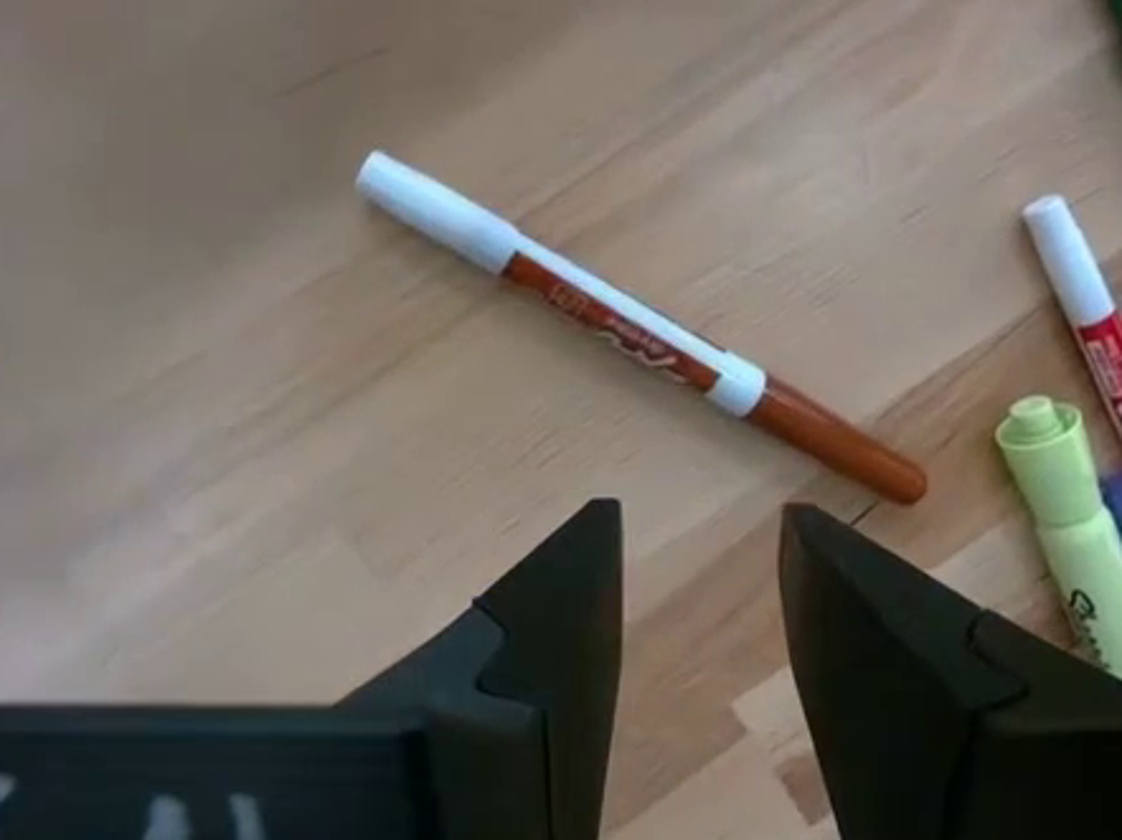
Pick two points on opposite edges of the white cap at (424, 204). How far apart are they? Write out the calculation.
Real size ≈ 3.2 cm
Opposite edges: (362, 169), (513, 253)
Size in pixels = sqrt((513 - 362)^2 + (253 - 169)^2) = 173 px
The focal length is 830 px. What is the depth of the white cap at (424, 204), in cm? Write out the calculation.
Distance from the camera = focal length * real size / size in pixels = 830 * 3.2 / 173 = 15.4 cm
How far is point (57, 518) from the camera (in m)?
0.16
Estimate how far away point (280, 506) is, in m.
0.17
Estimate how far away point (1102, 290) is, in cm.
18.7
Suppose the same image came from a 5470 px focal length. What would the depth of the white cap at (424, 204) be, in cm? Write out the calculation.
Distance from the camera = focal length * real size / size in pixels = 5470 * 3.2 / 173 = 101.2 cm
